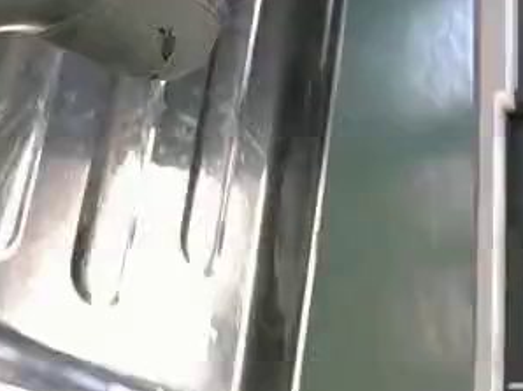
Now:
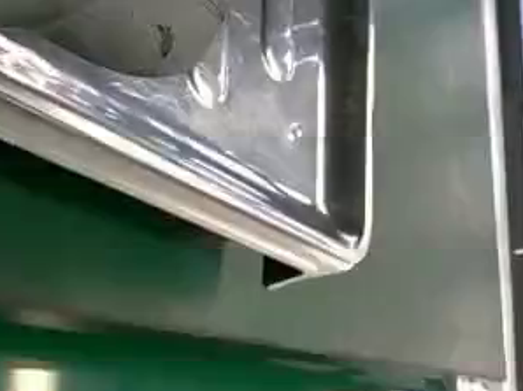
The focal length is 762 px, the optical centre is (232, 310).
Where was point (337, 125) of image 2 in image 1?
[274, 320]
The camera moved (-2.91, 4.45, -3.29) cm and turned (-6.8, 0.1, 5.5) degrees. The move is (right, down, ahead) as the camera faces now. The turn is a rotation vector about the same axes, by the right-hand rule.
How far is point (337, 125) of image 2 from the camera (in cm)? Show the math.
Match in image 1: (274, 320)
Lens distortion: small
With the camera's turn undone = (274, 320) rotated by (6.8, -0.1, -5.5) degrees = (269, 225)
Parallax in y = 225 - 125 = 100 px
Pixels from centre = 225 - 310 = -85 px
Depth = (focal length × move down - pixels from centre × move ahead) / parallax = (762 × 4.45 - (-85) × (-3.29)) / 100 = (3390.9 - 279.65) / 100 = 3111.25 / 100 = 31.1 cm
